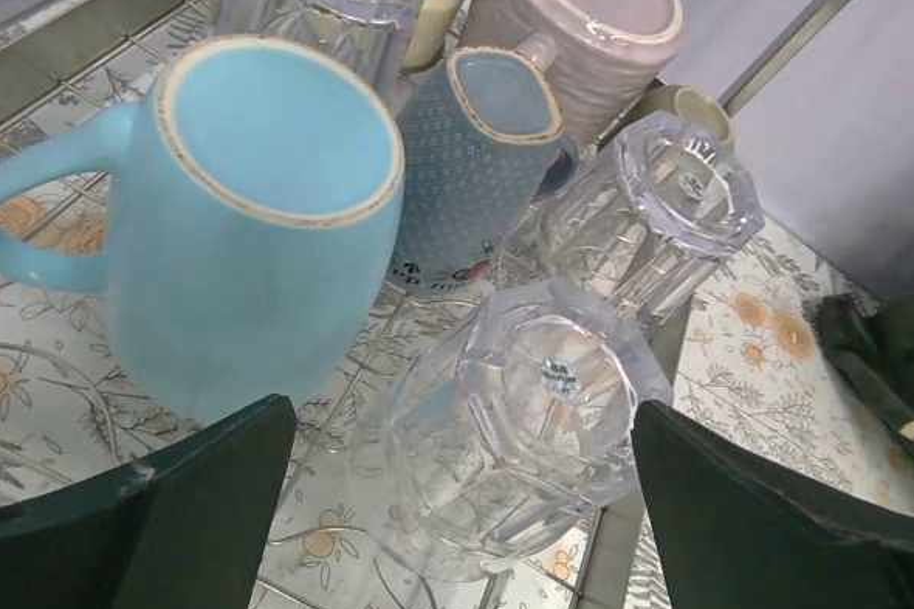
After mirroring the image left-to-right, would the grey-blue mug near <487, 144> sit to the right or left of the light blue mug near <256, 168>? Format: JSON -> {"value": "left"}
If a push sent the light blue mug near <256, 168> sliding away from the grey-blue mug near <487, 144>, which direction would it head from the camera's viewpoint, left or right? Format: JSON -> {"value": "left"}
